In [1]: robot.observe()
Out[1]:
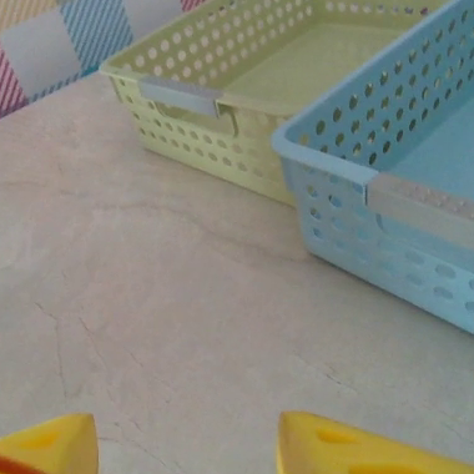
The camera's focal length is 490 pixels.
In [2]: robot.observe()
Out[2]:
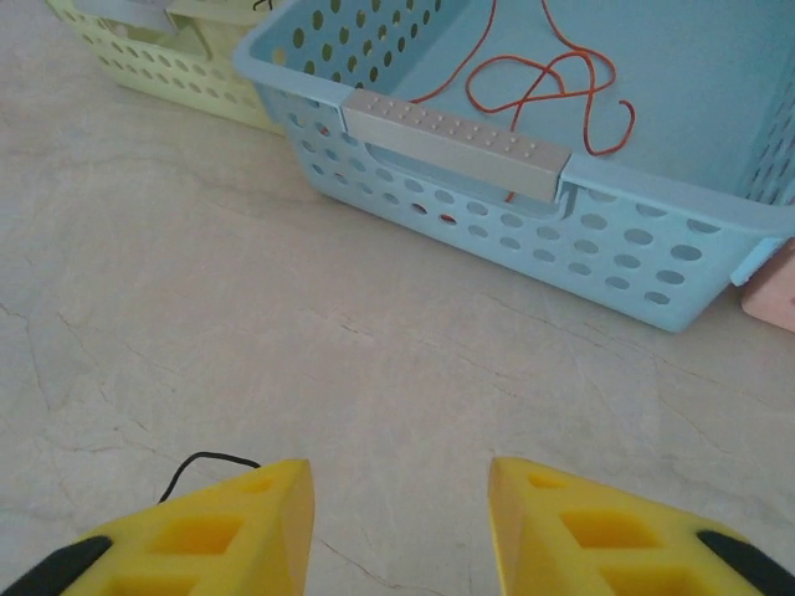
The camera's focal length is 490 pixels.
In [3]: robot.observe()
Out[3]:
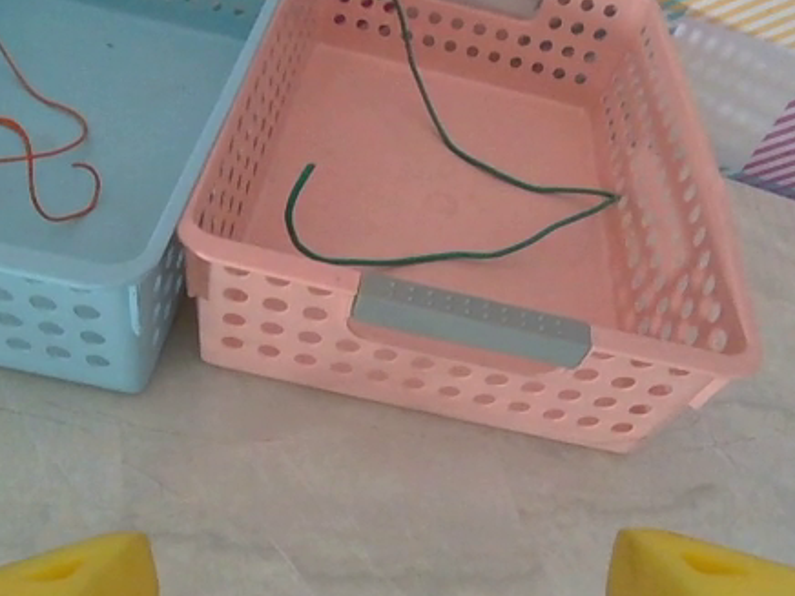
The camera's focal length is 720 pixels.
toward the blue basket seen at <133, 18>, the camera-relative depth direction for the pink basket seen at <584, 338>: farther
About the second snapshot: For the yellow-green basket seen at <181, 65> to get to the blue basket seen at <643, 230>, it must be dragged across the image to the right.
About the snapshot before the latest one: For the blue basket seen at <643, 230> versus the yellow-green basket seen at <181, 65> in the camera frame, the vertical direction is down.
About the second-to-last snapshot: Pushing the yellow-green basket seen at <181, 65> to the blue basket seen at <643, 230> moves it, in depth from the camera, closer
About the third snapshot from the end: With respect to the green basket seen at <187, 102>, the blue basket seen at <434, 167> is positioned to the right in the frame.
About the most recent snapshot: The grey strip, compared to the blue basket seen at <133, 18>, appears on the right side in the image.
